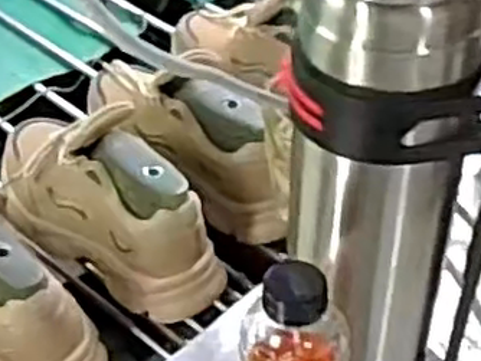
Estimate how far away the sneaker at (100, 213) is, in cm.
89.5
